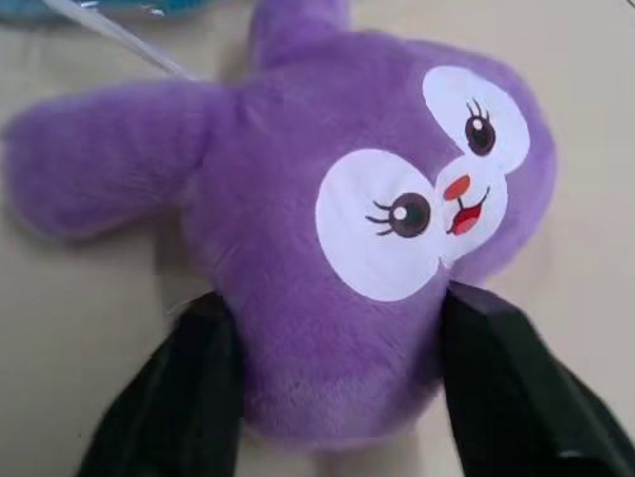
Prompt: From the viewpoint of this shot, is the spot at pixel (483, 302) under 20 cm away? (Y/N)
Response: Y.

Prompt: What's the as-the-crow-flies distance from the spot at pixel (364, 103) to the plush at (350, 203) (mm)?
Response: Approx. 22 mm.

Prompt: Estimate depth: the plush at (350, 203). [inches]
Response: Approx. 3.6 in.

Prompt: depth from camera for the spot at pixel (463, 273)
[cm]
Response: Approx. 10.6 cm.

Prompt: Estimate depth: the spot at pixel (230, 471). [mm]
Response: Approx. 77 mm.

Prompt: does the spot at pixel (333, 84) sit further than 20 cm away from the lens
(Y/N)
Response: N.

